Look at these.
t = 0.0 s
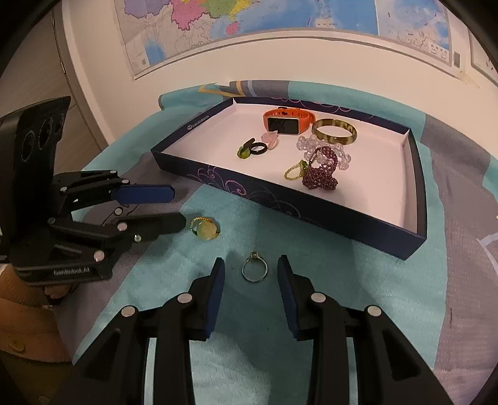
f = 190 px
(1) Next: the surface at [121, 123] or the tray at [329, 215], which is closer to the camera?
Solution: tray at [329, 215]
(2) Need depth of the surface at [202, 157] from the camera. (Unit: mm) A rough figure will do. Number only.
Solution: 233
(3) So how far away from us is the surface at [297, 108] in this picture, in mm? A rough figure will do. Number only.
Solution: 251
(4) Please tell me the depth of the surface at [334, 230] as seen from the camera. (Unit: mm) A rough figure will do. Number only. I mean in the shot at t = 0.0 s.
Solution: 134
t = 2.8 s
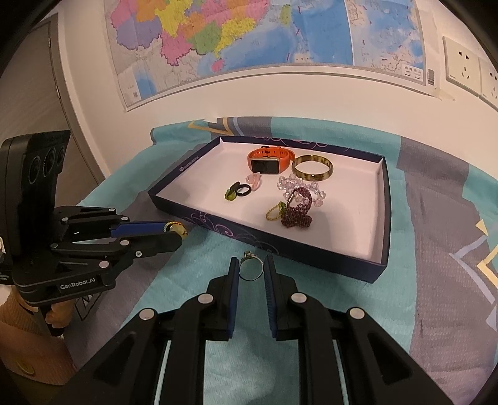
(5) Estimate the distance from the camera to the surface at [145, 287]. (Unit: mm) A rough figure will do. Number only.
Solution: 175
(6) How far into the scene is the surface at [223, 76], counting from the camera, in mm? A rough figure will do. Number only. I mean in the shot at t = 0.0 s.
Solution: 359
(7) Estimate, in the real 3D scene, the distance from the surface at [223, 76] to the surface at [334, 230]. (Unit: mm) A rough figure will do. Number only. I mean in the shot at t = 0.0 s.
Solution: 426
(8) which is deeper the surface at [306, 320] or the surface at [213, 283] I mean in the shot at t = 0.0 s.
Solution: surface at [213, 283]
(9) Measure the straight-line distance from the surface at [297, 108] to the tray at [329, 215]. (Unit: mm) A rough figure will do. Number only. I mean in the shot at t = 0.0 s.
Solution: 206
